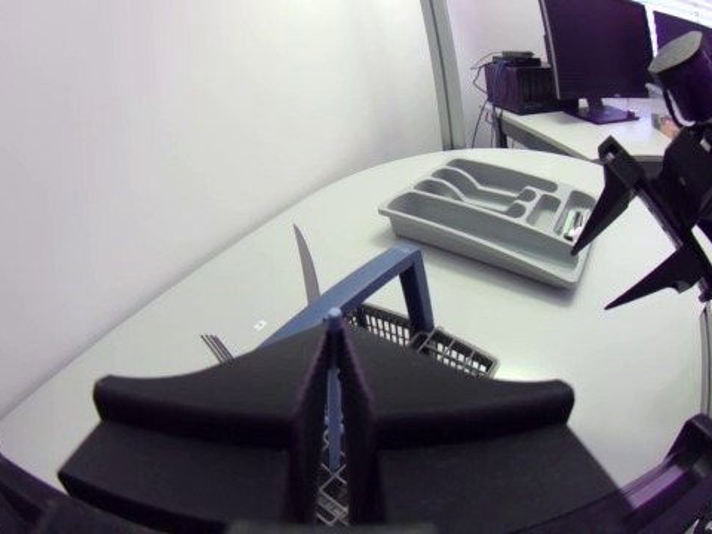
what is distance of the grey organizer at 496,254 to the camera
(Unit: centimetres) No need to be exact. 46 centimetres
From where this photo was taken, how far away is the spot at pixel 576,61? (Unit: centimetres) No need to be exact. 84 centimetres
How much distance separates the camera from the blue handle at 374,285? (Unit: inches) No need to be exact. 7 inches
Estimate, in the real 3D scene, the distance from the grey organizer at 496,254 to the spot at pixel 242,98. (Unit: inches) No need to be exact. 24 inches
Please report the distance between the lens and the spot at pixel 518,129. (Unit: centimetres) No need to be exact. 115 centimetres
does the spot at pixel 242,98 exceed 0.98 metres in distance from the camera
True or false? false
